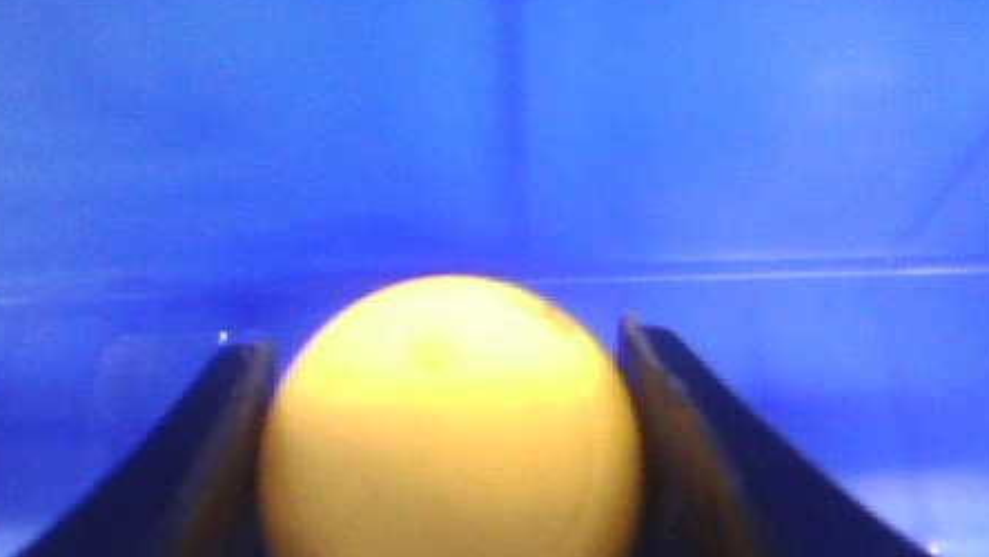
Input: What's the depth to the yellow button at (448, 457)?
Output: 10.0 cm
